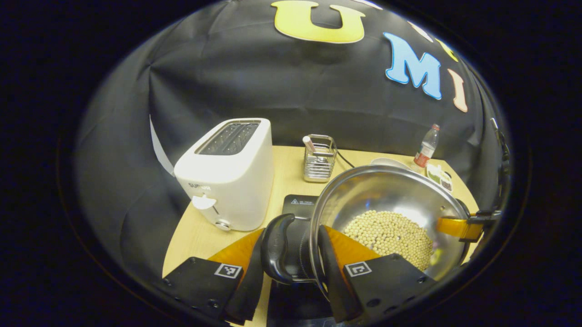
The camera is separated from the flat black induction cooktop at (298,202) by 26.9 centimetres.
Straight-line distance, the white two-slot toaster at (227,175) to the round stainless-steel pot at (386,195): 25.8 centimetres.
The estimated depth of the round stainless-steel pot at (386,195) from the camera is 21.2 centimetres.
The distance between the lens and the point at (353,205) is 20.7 centimetres.
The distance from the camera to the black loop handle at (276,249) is 9.6 centimetres.
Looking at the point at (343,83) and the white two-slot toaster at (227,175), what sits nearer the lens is the white two-slot toaster at (227,175).
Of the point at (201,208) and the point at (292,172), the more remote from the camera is the point at (292,172).
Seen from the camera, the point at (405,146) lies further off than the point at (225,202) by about 30.5 centimetres.
